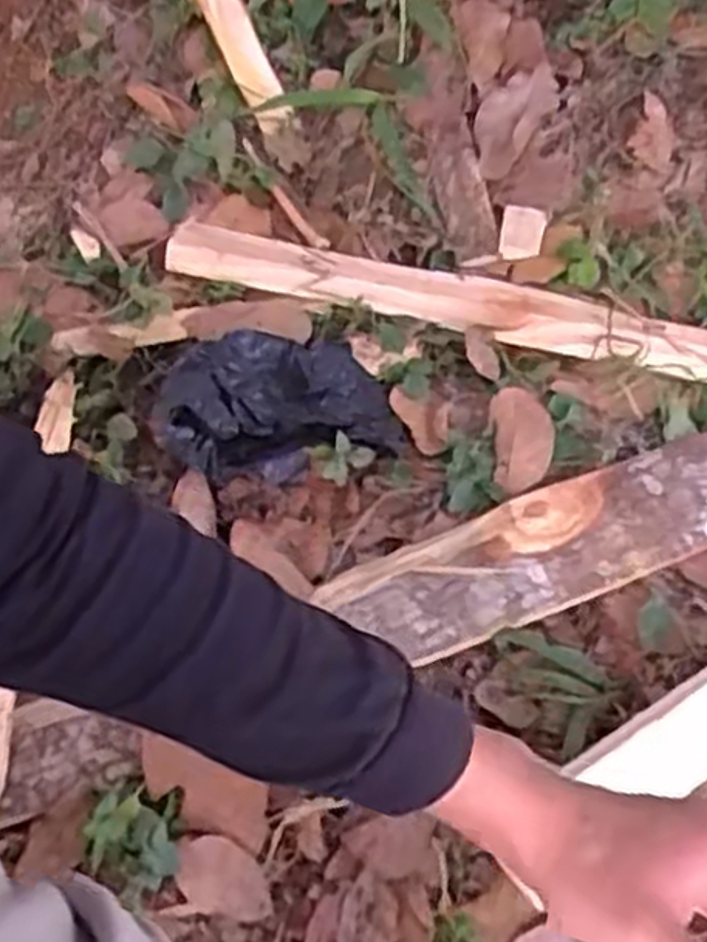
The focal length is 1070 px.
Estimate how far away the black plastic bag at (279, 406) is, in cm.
86.4
